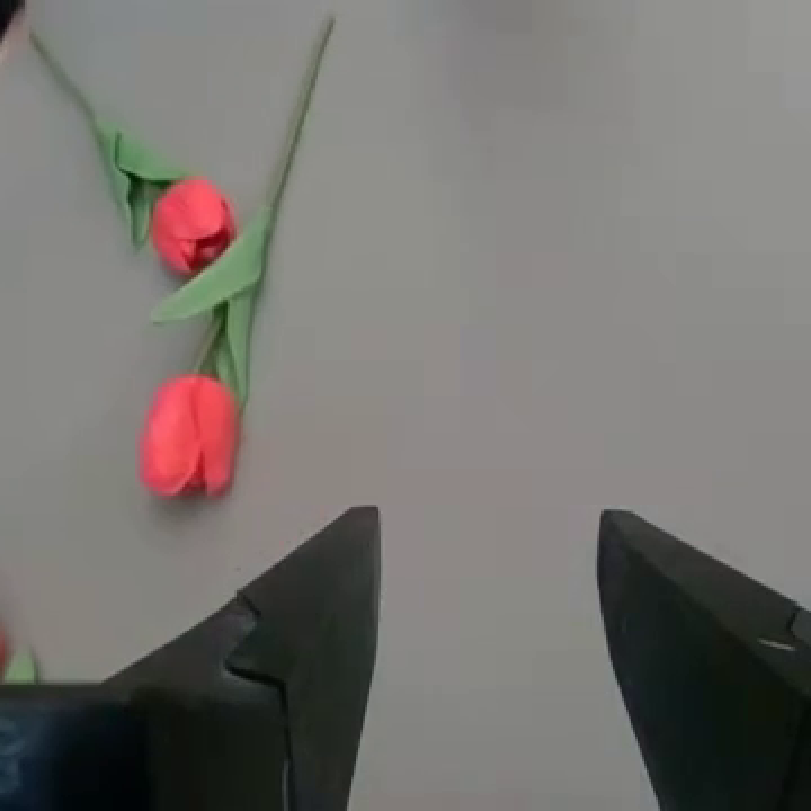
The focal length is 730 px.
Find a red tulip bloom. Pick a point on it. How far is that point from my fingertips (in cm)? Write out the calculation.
Where the fingertips would meet: pixel (497, 532), depth ≈ 10.9 cm
Red tulip bloom: pixel (194, 228), depth ≈ 31.7 cm
Forward = object depth - fingertip depth = 31.7 - 10.9 = 20.8 cm
Right of the fingertips ≈ -11.2 cm
Down from the fingertips ≈ -9.7 cm
Straight-line distance = sqrt(forward^2 + right^2 + down^2) = sqrt(20.8^2 + (-11.2)^2 + (-9.7)^2) = 25.5 cm
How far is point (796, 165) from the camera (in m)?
0.307
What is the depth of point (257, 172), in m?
0.366
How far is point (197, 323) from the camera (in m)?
0.313
